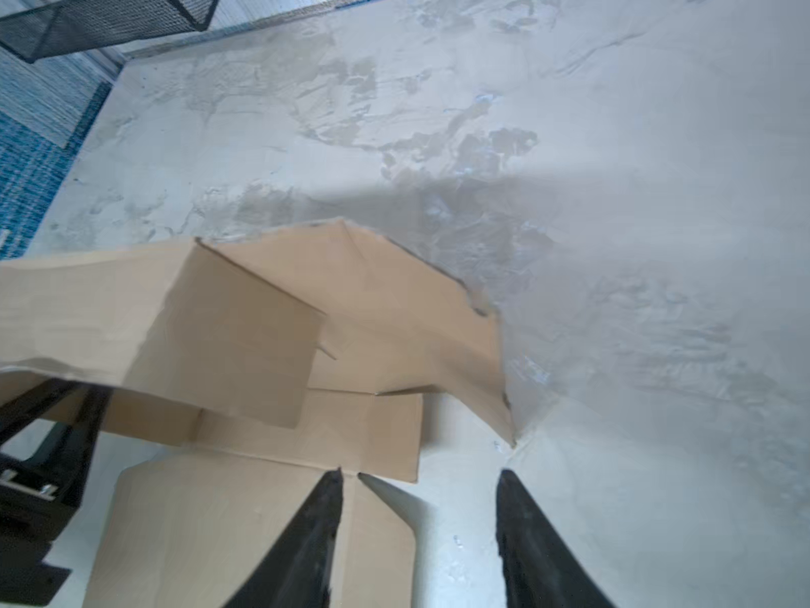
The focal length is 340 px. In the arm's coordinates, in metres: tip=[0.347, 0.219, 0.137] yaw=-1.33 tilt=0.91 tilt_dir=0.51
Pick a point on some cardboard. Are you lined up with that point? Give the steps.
Cardboard: at (202, 509)
Where the gripper would land if lowered straight down: (481, 471)
Gap right in the image ≈ -0.192 m
Gap up in the image ≈ -0.024 m
Image right, in the arm's axes = (cos(yaw), sin(yaw)) = (cos(-1.33), sin(-1.33)) = (0.238, -0.971)
Image up, in the arm's axes = (-sin(yaw), cos(yaw)) = (0.971, 0.238)
Move = gap right × image right + gap up × image up = -0.192 × (0.238, -0.971) + (-0.024) × (0.971, 0.238) = (-0.069, 0.181) m
Target = tip + move = (0.347, 0.219) + (-0.069, 0.181) = (0.278, 0.400) m
Length of the move = √((-0.069)² + 0.181²) = 0.194 m
Lined up (within 0.02 m)? 0.194 ≥ 0.02, so no
